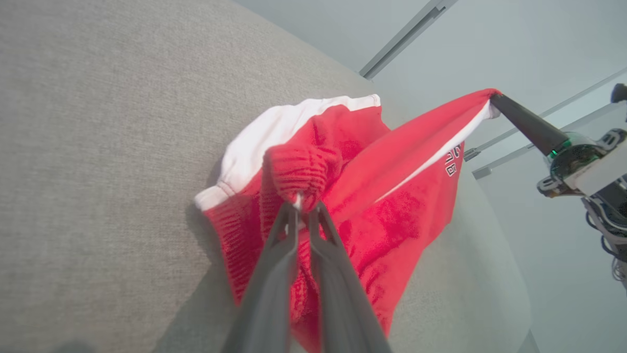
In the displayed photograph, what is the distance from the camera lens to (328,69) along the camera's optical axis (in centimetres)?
36.1

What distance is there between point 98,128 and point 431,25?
84.3 centimetres

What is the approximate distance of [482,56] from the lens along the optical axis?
868mm

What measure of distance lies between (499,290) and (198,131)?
50.1 centimetres

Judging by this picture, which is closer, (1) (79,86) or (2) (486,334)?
(1) (79,86)

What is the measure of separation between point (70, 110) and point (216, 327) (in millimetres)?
132

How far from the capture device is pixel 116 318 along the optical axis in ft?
0.327

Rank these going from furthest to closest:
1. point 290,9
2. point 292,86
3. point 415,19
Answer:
point 415,19
point 290,9
point 292,86

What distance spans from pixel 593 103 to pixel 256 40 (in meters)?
1.535

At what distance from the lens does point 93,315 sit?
0.096m

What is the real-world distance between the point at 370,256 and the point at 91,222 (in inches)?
6.43

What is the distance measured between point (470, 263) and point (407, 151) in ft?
0.897

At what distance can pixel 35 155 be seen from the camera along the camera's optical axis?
10.6 cm

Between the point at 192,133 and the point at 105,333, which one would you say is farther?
the point at 192,133

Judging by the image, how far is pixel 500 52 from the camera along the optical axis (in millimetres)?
865

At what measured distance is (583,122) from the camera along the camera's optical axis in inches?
43.83

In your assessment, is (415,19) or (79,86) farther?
(415,19)

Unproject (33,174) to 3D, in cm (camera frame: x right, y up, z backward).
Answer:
(-12.0, 0.1, -10.2)

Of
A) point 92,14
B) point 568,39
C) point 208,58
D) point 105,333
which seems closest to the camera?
point 105,333

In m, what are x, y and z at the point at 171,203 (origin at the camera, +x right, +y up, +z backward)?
(-0.076, -0.015, -0.135)

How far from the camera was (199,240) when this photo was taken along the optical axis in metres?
0.135

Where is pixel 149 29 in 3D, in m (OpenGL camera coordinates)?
(-0.119, 0.107, -0.185)

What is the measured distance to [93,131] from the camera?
0.414 feet
